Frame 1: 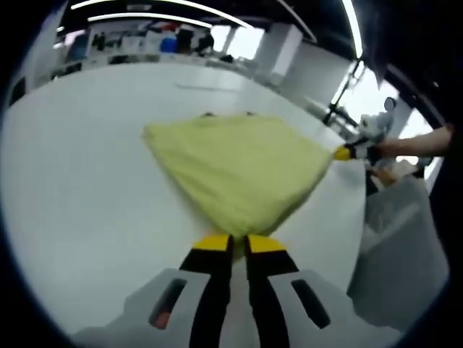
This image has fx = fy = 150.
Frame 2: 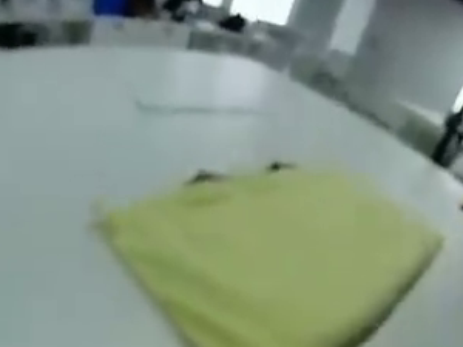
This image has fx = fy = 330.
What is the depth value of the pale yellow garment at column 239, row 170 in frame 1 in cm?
Maybe 18.9 cm.

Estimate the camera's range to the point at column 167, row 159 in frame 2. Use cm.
The depth is 39.4 cm.

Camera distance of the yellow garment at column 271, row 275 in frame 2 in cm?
It's about 25.6 cm away.

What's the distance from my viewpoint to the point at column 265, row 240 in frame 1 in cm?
Looks like 10.0 cm.

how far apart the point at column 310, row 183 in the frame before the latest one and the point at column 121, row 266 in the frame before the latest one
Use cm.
approx 25.7 cm

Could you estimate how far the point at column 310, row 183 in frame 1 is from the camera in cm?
22.3 cm from the camera.

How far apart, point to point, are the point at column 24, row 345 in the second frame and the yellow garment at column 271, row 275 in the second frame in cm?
I'd say 19.4 cm.

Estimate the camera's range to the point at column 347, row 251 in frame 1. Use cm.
Its depth is about 15.8 cm.

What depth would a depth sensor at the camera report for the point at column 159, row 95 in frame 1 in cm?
The camera is 31.4 cm from the point at column 159, row 95 in frame 1.

